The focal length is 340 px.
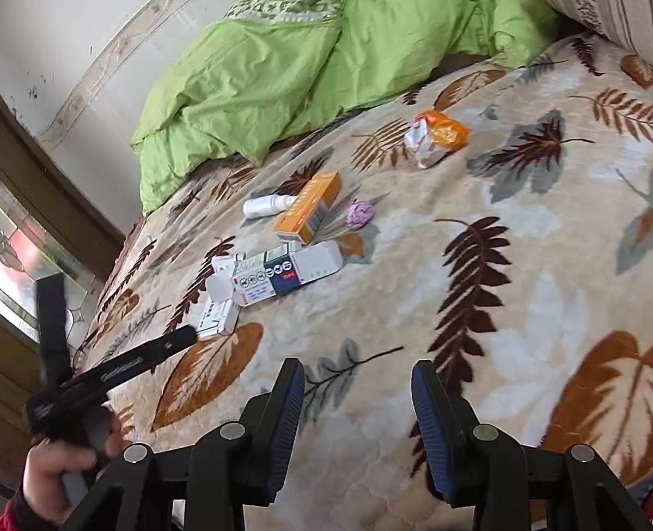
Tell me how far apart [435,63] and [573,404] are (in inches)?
24.34

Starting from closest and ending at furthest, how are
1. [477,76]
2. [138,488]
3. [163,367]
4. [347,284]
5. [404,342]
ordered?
[138,488] → [404,342] → [347,284] → [163,367] → [477,76]

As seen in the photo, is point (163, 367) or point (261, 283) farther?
point (163, 367)

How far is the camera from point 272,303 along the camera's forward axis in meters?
0.36

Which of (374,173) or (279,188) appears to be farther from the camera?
(279,188)

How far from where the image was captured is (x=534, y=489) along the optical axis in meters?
0.06

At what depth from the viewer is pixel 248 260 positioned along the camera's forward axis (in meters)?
0.36

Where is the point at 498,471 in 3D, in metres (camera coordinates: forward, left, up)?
(0.058, -0.038, -0.046)

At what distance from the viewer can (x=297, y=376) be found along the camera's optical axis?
0.11 meters

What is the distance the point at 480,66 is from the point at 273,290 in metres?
0.56

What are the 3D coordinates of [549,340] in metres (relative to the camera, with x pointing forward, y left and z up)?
(0.177, -0.143, -0.048)

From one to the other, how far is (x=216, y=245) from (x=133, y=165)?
87.2cm

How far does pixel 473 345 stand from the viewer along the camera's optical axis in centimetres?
20.7

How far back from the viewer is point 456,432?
2.92 inches

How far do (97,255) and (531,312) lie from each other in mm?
1353

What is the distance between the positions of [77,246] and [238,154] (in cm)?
78.2

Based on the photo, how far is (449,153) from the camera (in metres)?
0.36

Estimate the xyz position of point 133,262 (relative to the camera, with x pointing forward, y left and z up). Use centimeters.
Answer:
(73.2, 48.1, 1.2)

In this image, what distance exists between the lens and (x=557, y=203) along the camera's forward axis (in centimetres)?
24.0

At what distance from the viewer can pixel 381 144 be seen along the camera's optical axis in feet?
1.55

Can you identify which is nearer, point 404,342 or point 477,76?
point 404,342

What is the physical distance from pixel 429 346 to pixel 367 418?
0.223 feet

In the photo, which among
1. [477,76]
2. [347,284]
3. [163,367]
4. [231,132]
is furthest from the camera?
[231,132]
